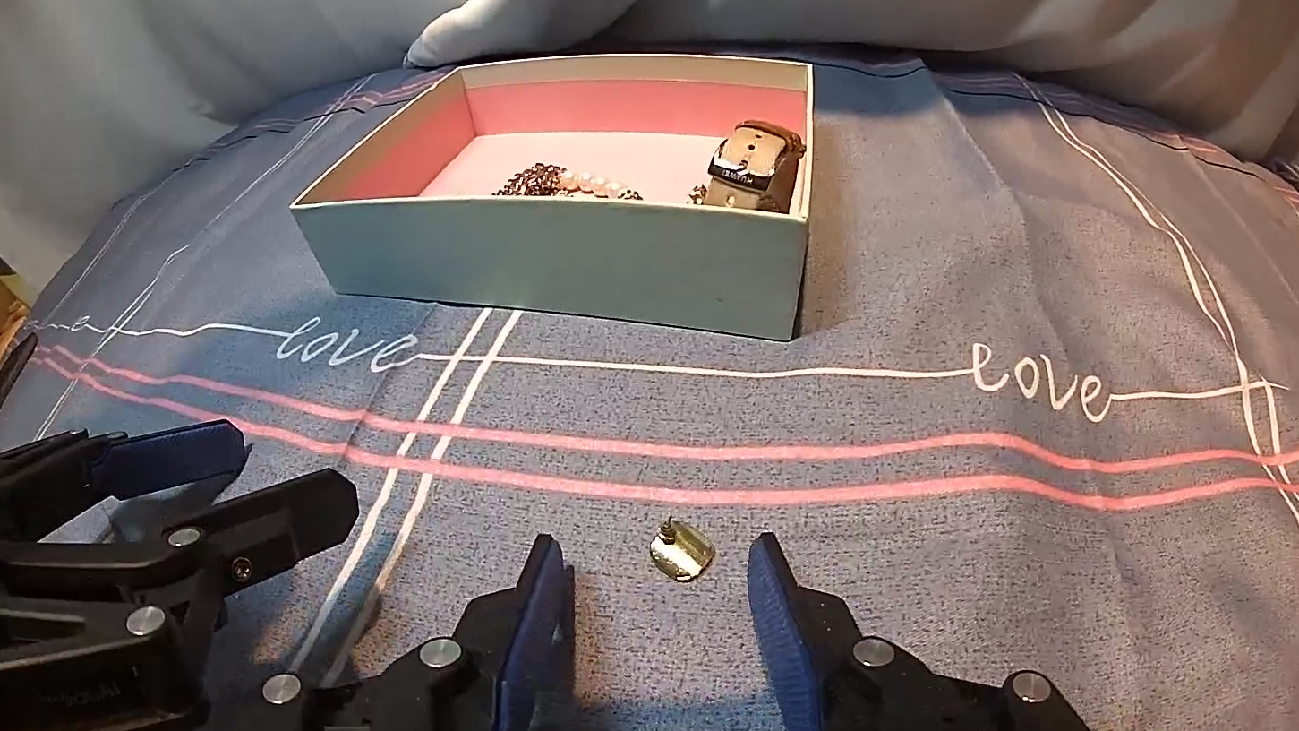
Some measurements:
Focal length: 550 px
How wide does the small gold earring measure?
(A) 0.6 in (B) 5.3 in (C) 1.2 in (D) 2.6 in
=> (A) 0.6 in
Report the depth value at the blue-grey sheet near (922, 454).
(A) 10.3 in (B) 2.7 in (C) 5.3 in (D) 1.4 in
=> (C) 5.3 in
